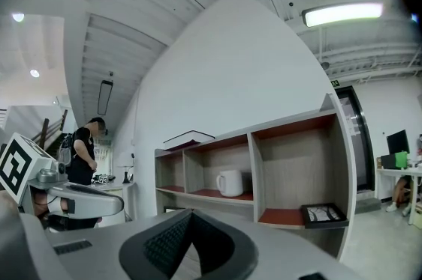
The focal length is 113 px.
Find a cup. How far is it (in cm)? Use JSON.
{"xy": [229, 184], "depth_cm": 37.3}
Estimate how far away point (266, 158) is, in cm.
38.5
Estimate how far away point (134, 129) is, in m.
1.655
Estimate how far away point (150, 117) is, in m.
1.181
